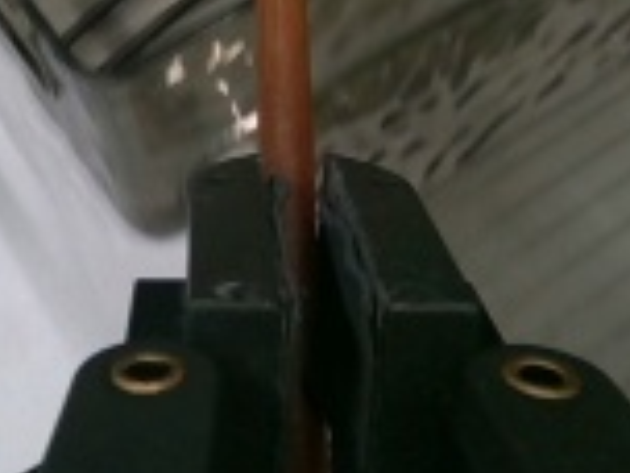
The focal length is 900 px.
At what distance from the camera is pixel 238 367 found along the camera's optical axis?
0.245 ft

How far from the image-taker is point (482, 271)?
24.4 centimetres

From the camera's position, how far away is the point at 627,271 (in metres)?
0.244

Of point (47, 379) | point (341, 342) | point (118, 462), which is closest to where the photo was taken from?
point (118, 462)

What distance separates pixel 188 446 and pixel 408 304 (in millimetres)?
22

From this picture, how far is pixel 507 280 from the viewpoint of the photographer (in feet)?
0.796

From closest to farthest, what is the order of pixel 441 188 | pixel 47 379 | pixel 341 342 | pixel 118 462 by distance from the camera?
pixel 118 462, pixel 341 342, pixel 47 379, pixel 441 188

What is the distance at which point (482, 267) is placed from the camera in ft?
0.801

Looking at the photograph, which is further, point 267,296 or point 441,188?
point 441,188

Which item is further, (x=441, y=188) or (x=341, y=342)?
(x=441, y=188)

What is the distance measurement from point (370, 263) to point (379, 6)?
14.6 centimetres

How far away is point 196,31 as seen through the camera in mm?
182

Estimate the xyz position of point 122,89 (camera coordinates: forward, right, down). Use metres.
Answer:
(0.180, -0.040, -0.030)

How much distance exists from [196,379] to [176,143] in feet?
0.472

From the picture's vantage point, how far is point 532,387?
7.1 centimetres

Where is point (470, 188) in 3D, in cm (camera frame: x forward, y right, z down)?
(25.5, 4.2, -1.4)

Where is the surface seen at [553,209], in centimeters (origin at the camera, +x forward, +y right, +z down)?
(25.2, 6.3, -0.8)

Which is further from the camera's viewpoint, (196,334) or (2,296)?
(2,296)

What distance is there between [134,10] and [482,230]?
130mm

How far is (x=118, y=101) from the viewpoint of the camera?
184 millimetres

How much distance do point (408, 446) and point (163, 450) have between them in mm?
25

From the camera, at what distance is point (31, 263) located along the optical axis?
24.4cm

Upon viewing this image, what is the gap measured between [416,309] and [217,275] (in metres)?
0.017
